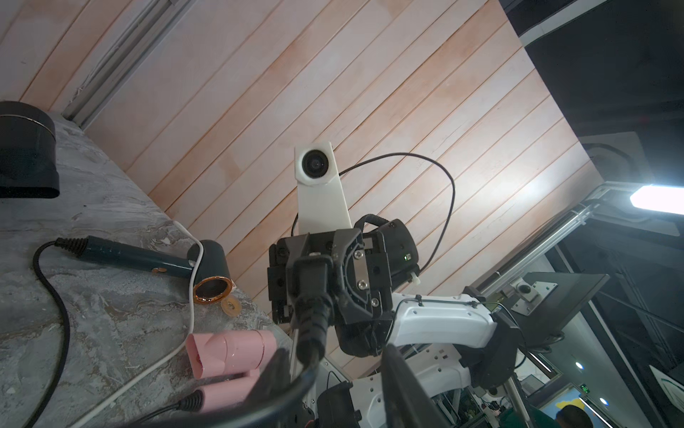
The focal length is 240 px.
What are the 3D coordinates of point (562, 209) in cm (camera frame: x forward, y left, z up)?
(69.9, -66.2, 2.5)

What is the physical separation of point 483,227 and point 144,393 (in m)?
0.798

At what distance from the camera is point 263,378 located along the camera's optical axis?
76 mm

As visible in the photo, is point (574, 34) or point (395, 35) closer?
point (395, 35)

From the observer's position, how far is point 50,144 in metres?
0.366

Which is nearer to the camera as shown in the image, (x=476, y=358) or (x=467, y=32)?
(x=476, y=358)

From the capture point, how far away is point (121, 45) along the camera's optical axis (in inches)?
19.67

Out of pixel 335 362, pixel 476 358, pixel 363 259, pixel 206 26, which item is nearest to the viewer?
pixel 363 259

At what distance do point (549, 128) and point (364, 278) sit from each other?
0.782 metres

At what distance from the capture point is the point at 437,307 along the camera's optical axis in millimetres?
329

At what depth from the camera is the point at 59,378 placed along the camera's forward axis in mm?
255

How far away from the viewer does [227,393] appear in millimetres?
369

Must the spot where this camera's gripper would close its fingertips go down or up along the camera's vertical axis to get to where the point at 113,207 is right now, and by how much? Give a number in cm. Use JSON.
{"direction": "up", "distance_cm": 7.1}

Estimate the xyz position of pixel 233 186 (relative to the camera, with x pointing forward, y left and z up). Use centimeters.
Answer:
(62.2, 26.6, 7.8)

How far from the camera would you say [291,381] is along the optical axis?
0.086m

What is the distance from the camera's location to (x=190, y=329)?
41.2cm

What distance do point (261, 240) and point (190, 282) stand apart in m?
0.233

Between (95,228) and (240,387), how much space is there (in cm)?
34.7

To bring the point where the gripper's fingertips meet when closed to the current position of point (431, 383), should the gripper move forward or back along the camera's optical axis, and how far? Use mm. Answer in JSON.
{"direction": "forward", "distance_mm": 281}

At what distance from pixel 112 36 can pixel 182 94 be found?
0.461 ft

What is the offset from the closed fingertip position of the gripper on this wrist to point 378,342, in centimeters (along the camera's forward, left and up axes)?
(14.2, -4.3, -6.4)

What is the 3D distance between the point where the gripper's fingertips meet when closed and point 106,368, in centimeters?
36.6

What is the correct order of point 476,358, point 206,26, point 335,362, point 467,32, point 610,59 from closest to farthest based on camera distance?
point 476,358 → point 206,26 → point 467,32 → point 335,362 → point 610,59

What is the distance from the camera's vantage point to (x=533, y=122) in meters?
0.649

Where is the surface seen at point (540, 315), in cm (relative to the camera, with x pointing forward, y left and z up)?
(57.6, -49.3, -21.8)

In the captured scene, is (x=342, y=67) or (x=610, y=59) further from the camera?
(x=610, y=59)

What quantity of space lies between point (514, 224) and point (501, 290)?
0.606ft
